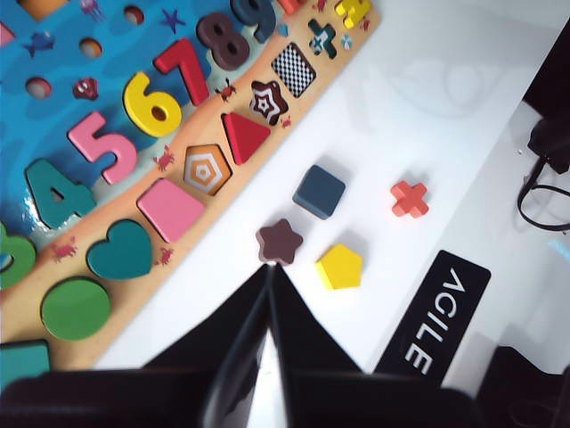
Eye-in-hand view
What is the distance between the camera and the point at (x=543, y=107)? The point at (x=543, y=107) sits about 19.3 in away.
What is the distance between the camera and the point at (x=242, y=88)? The point at (x=242, y=88) sits about 11.8 in away.
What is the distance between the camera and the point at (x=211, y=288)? The point at (x=211, y=288) sits about 10.8 in away.
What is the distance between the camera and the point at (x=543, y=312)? The point at (x=543, y=312) sits about 17.2 in away.
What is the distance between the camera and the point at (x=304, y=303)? The point at (x=304, y=303) sits about 4.3 in away.
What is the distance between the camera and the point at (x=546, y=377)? The point at (x=546, y=377) sits about 15.4 in away.
